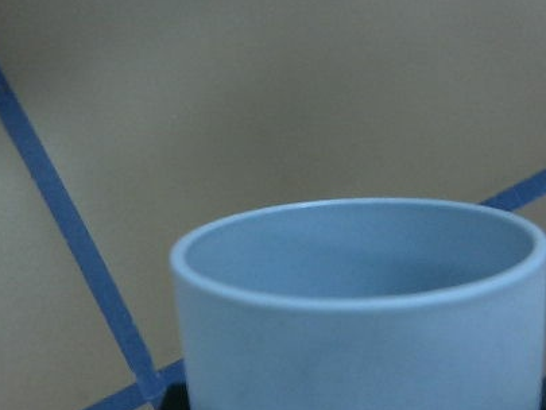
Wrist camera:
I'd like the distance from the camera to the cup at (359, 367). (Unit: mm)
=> 110 mm.
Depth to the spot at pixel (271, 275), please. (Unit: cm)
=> 17.3 cm.
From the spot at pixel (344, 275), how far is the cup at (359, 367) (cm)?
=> 6.6 cm.
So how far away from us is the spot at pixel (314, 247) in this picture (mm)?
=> 175 mm.
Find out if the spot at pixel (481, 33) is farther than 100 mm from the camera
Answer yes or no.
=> Yes.
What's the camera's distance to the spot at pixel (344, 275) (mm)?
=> 175 mm.
